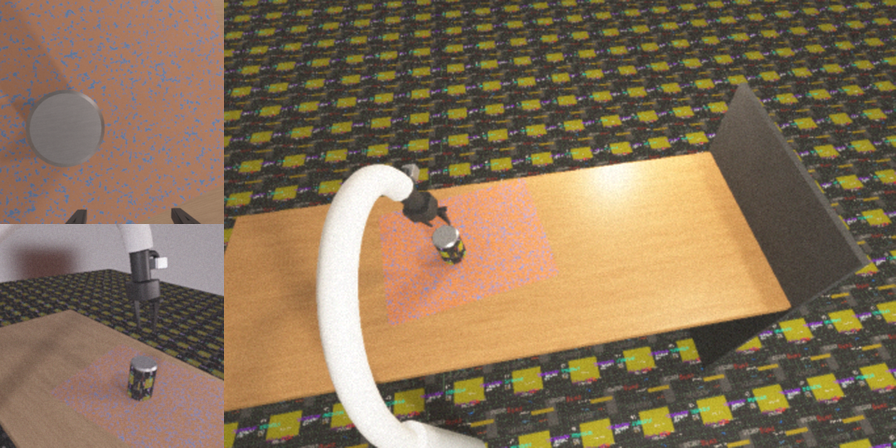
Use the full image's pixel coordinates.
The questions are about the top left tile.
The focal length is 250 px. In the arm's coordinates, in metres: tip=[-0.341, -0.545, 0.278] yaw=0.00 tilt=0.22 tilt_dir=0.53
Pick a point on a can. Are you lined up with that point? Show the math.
Can: at (65, 128)
Where the gripper would land: (85, 155)
Error right in the picture ~ -0.030 m
Error up in the picture ~ 0.040 m
Picture right, in the arm's axes = (cos(yaw), sin(yaw)) = (cos(0.00), sin(0.00)) = (1.000, 0.000)
Picture up, in the arm's axes = (-sin(yaw), cos(yaw)) = (0.000, 1.000)
Move = error right * picture right + error up * picture up = -0.030 * (1.000, 0.000) + 0.040 * (0.000, 1.000) = (-0.030, 0.040) m
New position = tip + move = (-0.341, -0.545) + (-0.030, 0.040) = (-0.371, -0.505) m
Length of the move = sqrt((-0.030)**2 + 0.040**2) = 0.050 m
Lined up (within 0.02 m)? 0.050 >= 0.02, so no
